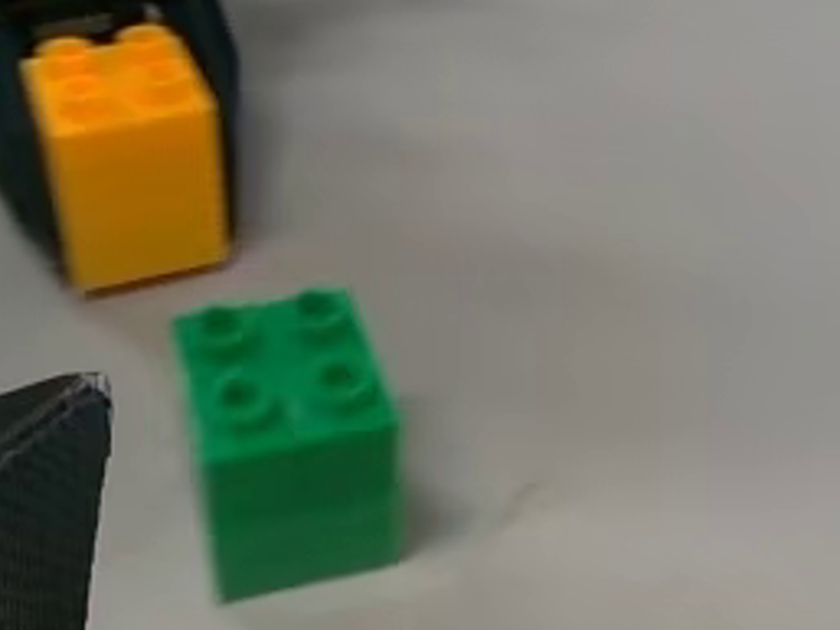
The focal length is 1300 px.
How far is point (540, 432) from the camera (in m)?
0.238
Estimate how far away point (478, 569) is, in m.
0.216
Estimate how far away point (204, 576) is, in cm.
21.4
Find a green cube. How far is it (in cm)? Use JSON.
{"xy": [292, 412], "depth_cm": 19.3}
